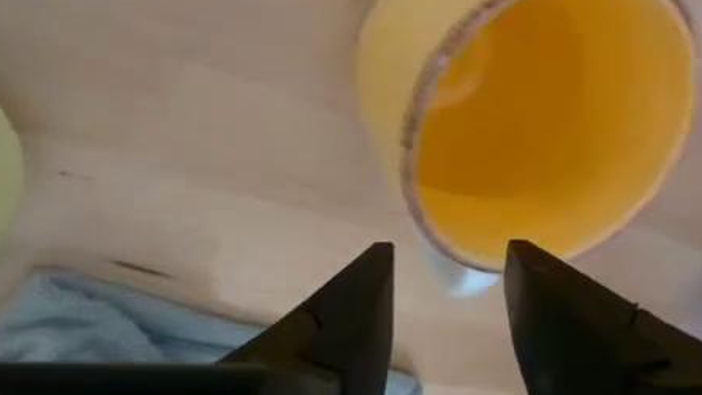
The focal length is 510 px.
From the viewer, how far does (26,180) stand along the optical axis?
7.65 inches

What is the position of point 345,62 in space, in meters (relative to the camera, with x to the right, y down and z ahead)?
(-0.002, -0.053, 0.199)

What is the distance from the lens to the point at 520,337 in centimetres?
9.2

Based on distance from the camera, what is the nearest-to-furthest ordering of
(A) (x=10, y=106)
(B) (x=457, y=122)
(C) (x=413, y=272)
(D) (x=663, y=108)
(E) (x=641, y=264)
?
1. (D) (x=663, y=108)
2. (A) (x=10, y=106)
3. (B) (x=457, y=122)
4. (C) (x=413, y=272)
5. (E) (x=641, y=264)

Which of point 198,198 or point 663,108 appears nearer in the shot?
point 663,108

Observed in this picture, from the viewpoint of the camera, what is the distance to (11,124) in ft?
0.598

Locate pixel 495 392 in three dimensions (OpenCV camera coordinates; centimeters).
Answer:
(10.1, 13.5, 35.3)

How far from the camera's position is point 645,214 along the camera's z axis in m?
0.298

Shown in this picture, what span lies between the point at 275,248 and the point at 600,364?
7.34 inches

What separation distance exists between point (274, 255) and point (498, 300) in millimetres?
143

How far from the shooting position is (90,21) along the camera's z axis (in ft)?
0.563

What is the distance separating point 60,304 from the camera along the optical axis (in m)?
0.210

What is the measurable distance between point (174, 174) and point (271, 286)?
7.4 cm

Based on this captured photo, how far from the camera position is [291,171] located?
0.220m

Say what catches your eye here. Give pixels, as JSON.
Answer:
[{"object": "orange mug", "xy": [554, 103]}]

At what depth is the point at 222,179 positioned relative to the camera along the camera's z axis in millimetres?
214

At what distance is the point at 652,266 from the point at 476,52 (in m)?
0.218

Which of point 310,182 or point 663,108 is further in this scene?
point 310,182
